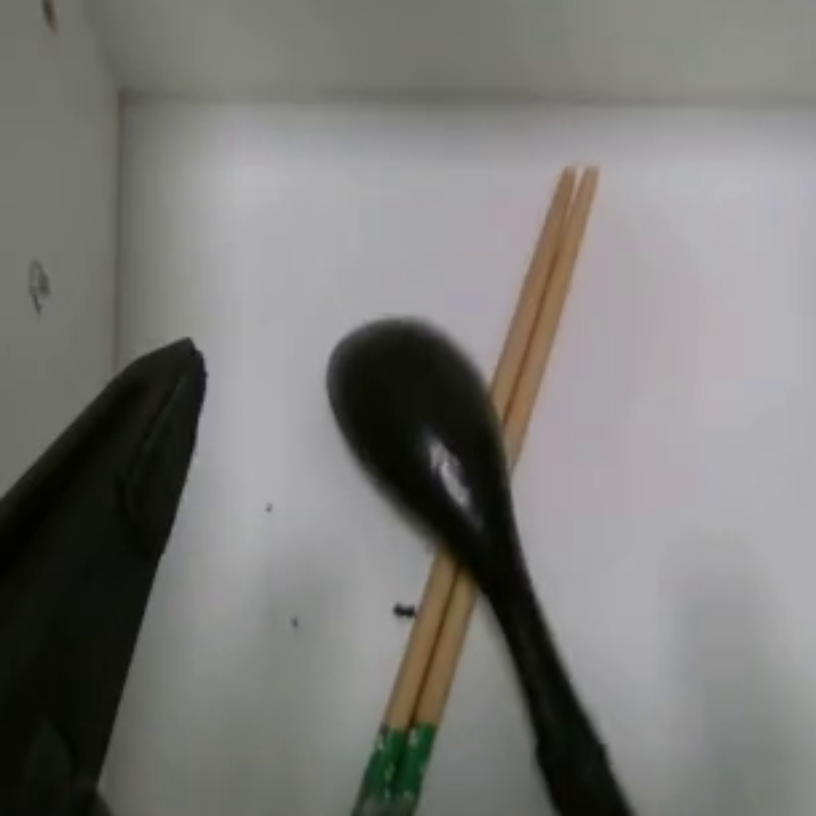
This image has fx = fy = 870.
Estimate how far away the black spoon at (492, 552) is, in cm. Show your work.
True size ≈ 12.5 cm
Edge pixels: (366, 324), (606, 757)
Size in pixels = √((606 − 366)² + (757 − 324)²) = 495 px
Depth = focal length × true size ÷ size in pixels = 870 × 12.5 ÷ 495 = 22.0 cm
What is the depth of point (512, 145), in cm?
26.7
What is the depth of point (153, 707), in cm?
20.7
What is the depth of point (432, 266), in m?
0.250
